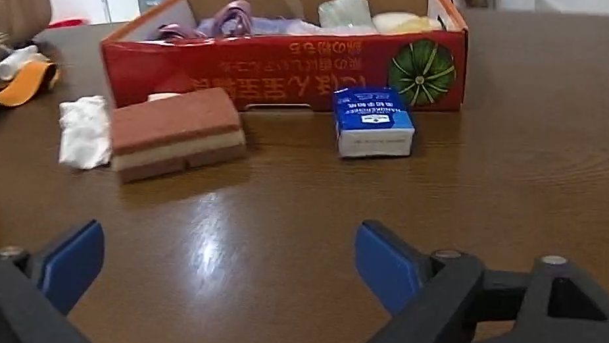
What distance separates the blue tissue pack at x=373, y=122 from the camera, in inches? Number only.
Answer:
13
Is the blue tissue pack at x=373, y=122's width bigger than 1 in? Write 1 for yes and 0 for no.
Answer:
1
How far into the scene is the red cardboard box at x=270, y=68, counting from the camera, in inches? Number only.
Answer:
16
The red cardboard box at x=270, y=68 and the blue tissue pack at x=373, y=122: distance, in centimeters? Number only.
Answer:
11
